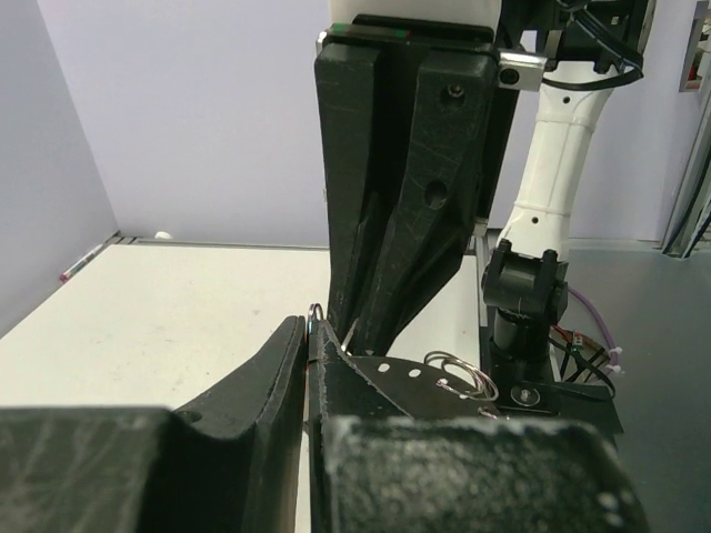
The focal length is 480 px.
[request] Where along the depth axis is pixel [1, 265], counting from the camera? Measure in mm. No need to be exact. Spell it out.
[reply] Seven hundred forty-six millimetres.
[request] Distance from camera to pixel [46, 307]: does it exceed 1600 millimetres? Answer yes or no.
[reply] No.
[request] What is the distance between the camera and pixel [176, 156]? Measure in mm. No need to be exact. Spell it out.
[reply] Nine hundred millimetres.
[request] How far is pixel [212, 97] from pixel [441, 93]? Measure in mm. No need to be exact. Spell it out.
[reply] Seven hundred sixty-seven millimetres.
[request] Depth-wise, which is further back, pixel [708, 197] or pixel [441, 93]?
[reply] Pixel [708, 197].
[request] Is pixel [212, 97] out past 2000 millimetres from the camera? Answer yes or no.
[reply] No.
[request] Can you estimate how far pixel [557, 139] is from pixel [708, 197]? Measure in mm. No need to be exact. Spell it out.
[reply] Three hundred eighty-seven millimetres.
